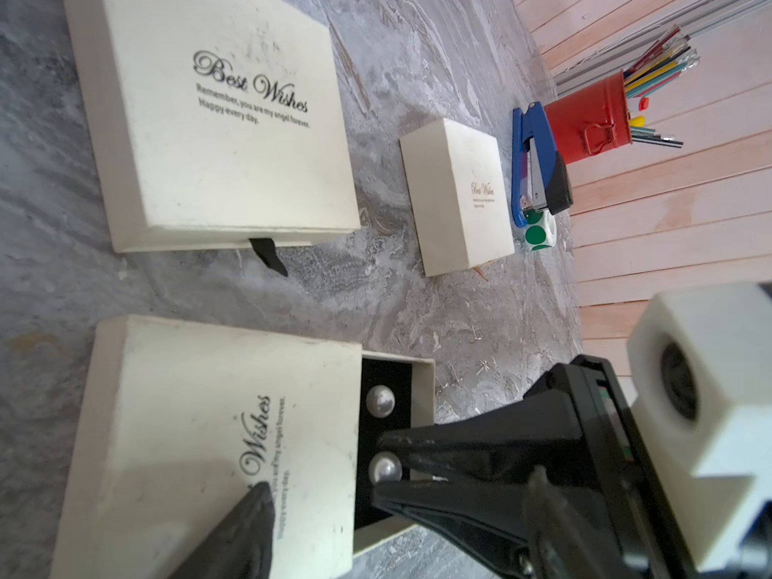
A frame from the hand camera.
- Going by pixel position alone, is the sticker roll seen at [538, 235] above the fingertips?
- Yes.
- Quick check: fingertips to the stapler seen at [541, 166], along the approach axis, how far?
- Something like 35.3 cm.
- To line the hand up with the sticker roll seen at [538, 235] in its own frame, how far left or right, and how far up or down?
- The in-plane displacement from the gripper axis to the sticker roll seen at [538, 235] amounts to 17.1 cm right and 3.1 cm down.
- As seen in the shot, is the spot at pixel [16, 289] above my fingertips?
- Yes.
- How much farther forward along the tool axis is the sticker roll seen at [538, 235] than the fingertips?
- About 34.0 cm.
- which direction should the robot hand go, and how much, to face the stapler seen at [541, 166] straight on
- Move 16.6 cm right and 4.2 cm up to align with the stapler seen at [541, 166].
